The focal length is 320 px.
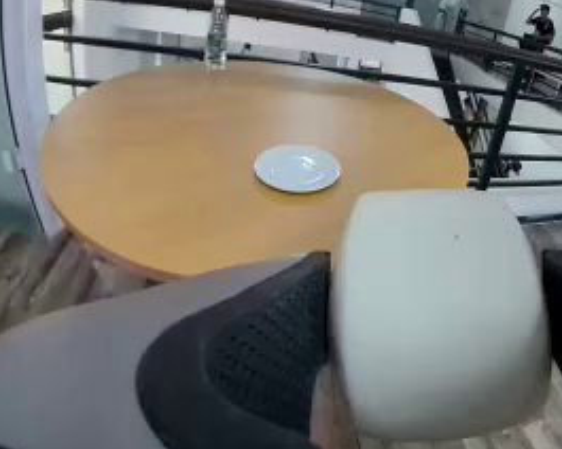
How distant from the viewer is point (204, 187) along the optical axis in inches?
22.17

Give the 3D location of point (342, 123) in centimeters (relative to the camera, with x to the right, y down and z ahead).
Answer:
(14.0, -24.0, 76.3)

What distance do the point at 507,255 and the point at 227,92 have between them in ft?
2.949

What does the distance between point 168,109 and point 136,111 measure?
0.072m

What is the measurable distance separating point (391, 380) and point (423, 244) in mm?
35

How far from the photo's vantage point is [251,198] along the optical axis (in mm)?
545

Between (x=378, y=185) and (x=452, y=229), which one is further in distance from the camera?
(x=378, y=185)

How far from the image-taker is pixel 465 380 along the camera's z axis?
2.88 inches

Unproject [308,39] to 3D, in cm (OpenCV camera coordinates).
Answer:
(30.1, -346.4, 560.5)

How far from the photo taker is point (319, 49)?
5672mm

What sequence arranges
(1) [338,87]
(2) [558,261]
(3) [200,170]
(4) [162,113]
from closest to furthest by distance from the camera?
(2) [558,261]
(3) [200,170]
(4) [162,113]
(1) [338,87]

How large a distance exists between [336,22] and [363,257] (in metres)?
1.180

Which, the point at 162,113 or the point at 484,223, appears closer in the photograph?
the point at 484,223

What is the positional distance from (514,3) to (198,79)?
6927 millimetres

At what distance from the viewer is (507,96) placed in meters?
1.135

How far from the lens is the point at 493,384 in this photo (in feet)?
0.234

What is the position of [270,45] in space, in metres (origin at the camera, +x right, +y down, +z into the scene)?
(-0.414, -3.259, 5.681)

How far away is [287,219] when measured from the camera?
51.2 centimetres

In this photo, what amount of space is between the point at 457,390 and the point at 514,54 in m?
1.493

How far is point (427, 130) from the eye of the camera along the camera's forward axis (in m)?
0.763

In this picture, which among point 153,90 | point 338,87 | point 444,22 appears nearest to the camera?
point 153,90

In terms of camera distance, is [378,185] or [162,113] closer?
[378,185]

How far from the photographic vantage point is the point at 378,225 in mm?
85
